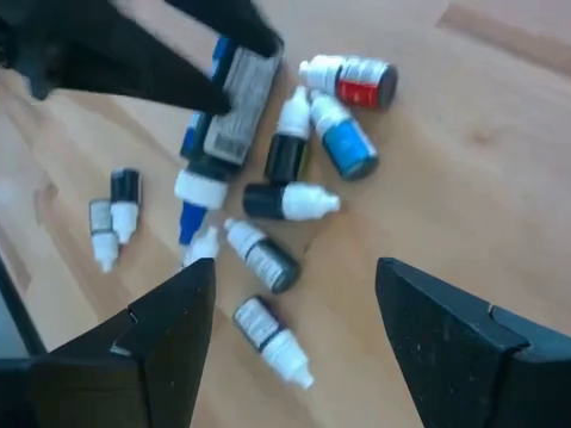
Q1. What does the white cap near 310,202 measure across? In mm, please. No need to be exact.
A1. 16 mm

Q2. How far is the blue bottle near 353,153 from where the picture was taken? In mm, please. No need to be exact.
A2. 171 mm

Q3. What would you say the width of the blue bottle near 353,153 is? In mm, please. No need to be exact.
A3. 17 mm

